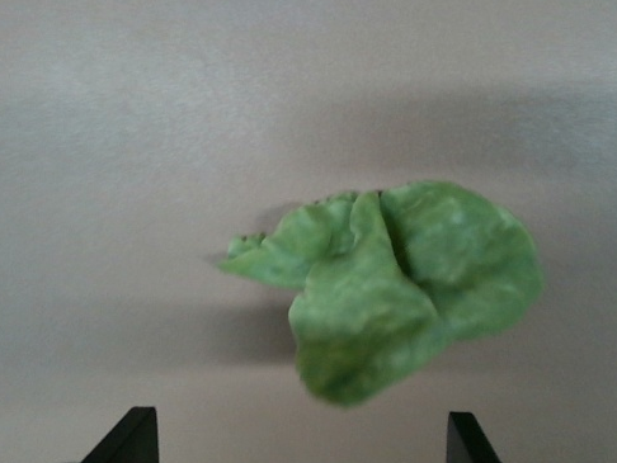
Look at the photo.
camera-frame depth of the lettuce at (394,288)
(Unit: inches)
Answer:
7.4
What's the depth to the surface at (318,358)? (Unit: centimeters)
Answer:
18.6
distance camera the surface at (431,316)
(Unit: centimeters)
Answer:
18.6
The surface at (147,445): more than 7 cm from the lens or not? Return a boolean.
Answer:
true
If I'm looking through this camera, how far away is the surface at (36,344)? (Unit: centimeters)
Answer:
23.9
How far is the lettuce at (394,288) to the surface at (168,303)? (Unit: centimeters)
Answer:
10.7
